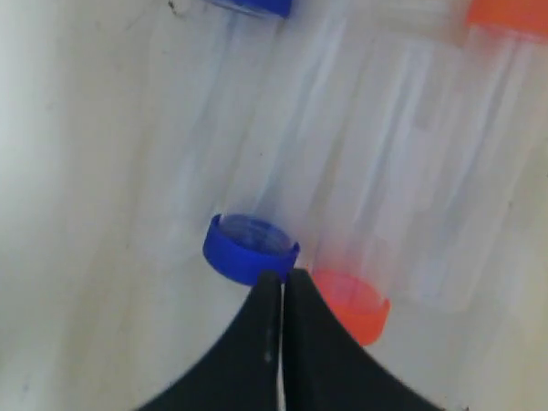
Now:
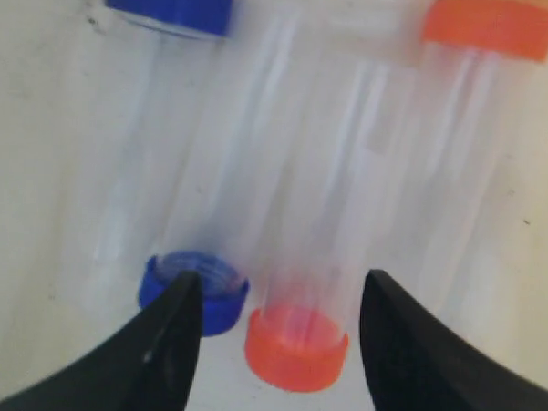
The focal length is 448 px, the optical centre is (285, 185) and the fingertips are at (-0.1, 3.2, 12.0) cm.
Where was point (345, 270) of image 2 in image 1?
[387, 244]
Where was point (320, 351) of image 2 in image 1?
[364, 313]
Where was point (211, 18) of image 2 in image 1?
out of view
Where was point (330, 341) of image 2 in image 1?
[372, 305]
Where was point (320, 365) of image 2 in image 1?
[363, 323]
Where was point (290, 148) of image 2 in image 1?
[341, 124]
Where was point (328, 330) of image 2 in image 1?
[371, 296]
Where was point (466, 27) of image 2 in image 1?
[509, 10]
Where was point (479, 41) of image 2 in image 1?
[519, 25]
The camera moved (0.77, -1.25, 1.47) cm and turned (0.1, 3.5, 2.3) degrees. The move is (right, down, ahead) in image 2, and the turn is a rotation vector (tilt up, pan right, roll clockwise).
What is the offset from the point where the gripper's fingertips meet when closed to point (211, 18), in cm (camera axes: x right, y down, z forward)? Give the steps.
Match in image 1: out of view, so can't triangulate
Depth: about 13.2 cm
Right of the camera = (x - centre x) * depth / focal length = (211 - 285) * 13.2 / 448 = -2.2 cm
Down from the camera = (y - centre y) * depth / focal length = (18 - 185) * 13.2 / 448 = -4.9 cm
Offset = (right, down, depth) - fingertips = (-2.2, -4.9, 13.2) - (-0.1, 3.2, 12.0) = (-2.1, -8.1, 1.2) cm
Between the fingers? no
